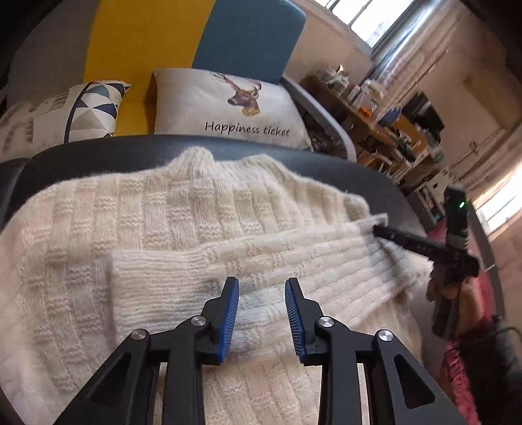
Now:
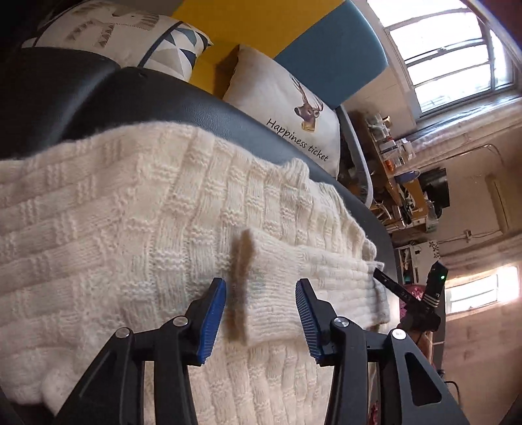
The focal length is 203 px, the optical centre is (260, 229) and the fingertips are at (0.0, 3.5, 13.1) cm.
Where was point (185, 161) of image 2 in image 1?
[54, 216]
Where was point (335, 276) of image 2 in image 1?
[288, 261]
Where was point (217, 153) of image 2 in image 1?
[79, 194]
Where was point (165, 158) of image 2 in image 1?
[39, 222]
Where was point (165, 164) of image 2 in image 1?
[41, 227]
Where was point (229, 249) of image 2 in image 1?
[105, 279]
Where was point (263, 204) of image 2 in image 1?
[141, 218]
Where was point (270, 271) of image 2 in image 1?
[144, 292]
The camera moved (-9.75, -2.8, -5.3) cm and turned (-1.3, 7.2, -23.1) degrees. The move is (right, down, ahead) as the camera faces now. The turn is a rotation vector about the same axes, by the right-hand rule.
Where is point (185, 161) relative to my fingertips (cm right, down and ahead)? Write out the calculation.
Same point in image 1: (54, 216)
Lens distortion: too large to triangulate
Depth by eye ≈ 12.3 cm
Right of the camera ≈ -5.0 cm
Down from the camera ≈ -4.5 cm
Offset = (right, down, depth) - fingertips = (-5.0, -4.5, 12.3) - (0.0, 3.5, 13.1) = (-5.0, -8.0, -0.8) cm
Would closing now pinch that exact spot? no
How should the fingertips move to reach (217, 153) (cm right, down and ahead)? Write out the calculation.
Same point in image 1: (79, 194)
Lens distortion: too large to triangulate
Depth by eye ≈ 14.4 cm
Right of the camera ≈ -3.2 cm
Down from the camera ≈ -5.8 cm
Offset = (right, down, depth) - fingertips = (-3.2, -5.8, 14.4) - (0.0, 3.5, 13.1) = (-3.2, -9.3, 1.3) cm
Would closing now pinch that exact spot? no
